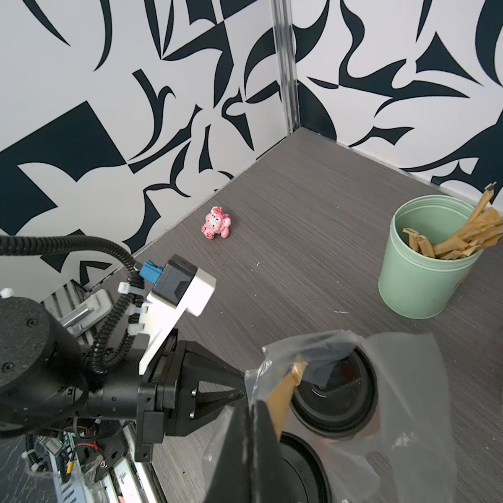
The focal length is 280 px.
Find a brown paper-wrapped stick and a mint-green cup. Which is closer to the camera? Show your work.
Brown paper-wrapped stick: at (426, 248), depth ≈ 32.8 cm
Mint-green cup: at (418, 283), depth ≈ 38.2 cm
Comparison: 32.8 < 38.2
Closer: brown paper-wrapped stick
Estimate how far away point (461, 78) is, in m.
0.475
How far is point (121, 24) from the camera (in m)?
0.498
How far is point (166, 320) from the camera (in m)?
0.237
